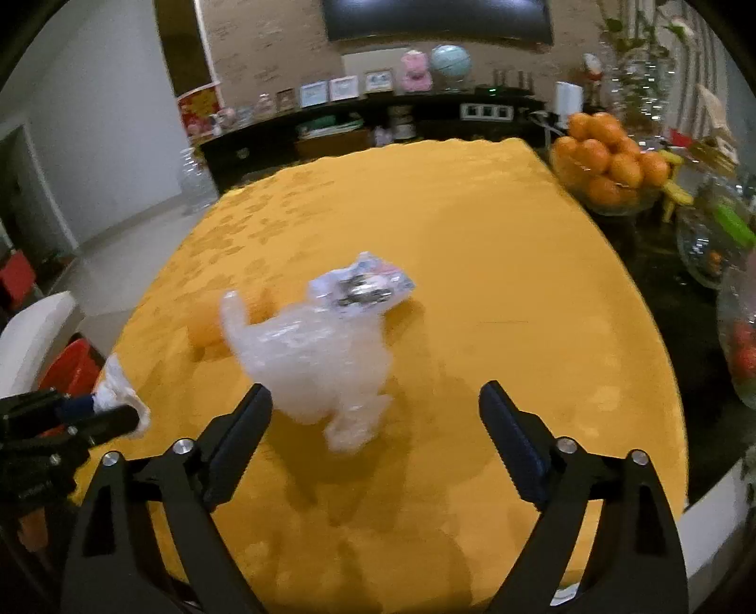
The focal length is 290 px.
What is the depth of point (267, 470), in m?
0.15
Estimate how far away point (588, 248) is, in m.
0.25
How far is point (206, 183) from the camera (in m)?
1.55
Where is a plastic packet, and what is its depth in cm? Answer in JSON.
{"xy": [368, 286], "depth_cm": 21.8}
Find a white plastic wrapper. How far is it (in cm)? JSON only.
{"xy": [321, 363], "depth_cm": 14.4}
